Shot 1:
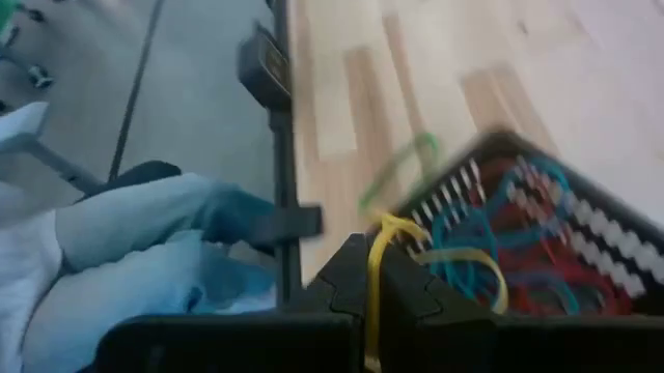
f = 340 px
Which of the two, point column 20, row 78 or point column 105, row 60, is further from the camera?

point column 20, row 78

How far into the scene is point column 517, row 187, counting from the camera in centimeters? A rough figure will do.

18 centimeters

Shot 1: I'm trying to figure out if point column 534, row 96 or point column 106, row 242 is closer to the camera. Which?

point column 534, row 96

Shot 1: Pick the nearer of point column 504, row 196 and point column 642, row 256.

point column 642, row 256

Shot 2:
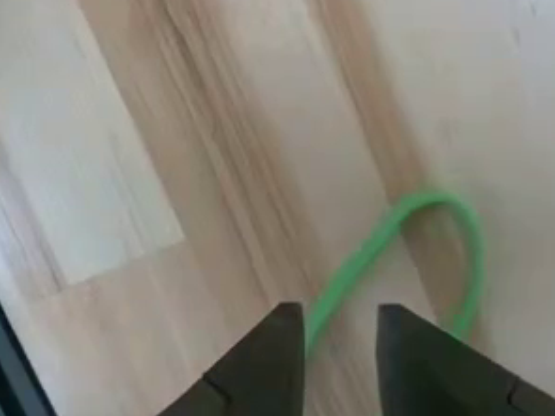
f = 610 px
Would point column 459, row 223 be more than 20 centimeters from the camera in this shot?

no

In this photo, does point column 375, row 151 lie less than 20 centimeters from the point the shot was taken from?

yes

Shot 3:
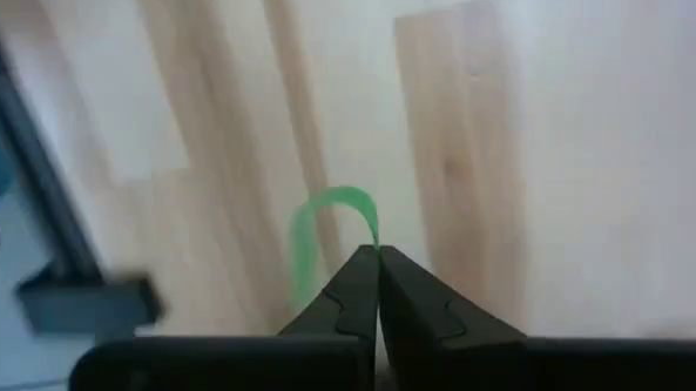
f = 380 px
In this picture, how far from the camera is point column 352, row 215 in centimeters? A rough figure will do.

15 centimeters

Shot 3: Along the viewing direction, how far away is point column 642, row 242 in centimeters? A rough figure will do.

15 centimeters

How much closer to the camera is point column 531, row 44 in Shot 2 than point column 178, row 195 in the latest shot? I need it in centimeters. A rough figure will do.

4 centimeters

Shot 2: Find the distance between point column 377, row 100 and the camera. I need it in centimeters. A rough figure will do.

12 centimeters

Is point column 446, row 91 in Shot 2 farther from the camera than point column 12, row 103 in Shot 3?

no

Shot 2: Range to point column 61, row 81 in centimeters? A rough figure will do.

13 centimeters

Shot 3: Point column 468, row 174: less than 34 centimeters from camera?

yes

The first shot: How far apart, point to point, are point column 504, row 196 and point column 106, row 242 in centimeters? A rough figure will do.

72 centimeters

